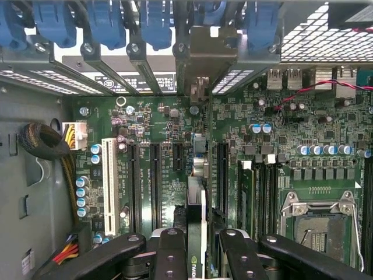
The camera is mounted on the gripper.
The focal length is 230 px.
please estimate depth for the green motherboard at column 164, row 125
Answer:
I'd estimate 211 millimeters.
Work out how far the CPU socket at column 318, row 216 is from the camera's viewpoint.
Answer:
The depth is 220 millimeters.
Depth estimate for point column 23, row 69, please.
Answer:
About 110 millimeters.
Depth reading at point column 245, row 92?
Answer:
The depth is 212 millimeters.
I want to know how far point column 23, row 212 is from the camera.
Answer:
Somewhere near 153 millimeters.
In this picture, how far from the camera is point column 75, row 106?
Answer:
207 millimeters, roughly.
